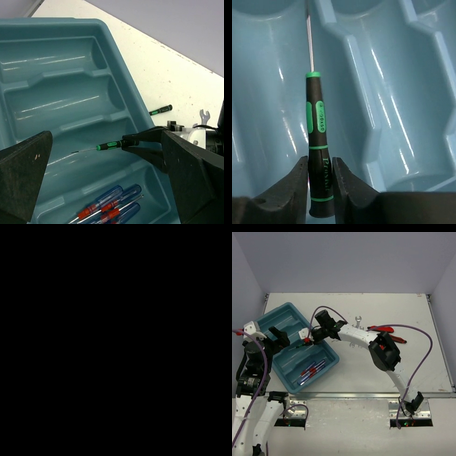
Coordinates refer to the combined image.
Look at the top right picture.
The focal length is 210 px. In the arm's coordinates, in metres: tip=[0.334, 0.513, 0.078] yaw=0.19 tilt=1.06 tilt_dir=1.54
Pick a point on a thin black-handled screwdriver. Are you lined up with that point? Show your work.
Thin black-handled screwdriver: pixel (318, 134)
Where the gripper would land if lowered vertically: (319, 162)
Gap right in the picture ≈ -0.007 m
Gap up in the picture ≈ 0.018 m
Picture right, in the arm's axes = (cos(yaw), sin(yaw)) = (cos(0.19), sin(0.19)) = (0.982, 0.189)
Picture up, in the arm's axes = (-sin(yaw), cos(yaw)) = (-0.189, 0.982)
Move = gap right * picture right + gap up * picture up = -0.007 * (0.982, 0.189) + 0.018 * (-0.189, 0.982) = (-0.010, 0.016) m
Goal = tip + move = (0.334, 0.513) + (-0.010, 0.016) = (0.324, 0.529) m
Length of the move = sqrt((-0.010)^2 + 0.016^2) = 0.019 m
Lined up (within 0.02 m)? 0.019 < 0.02, so yes
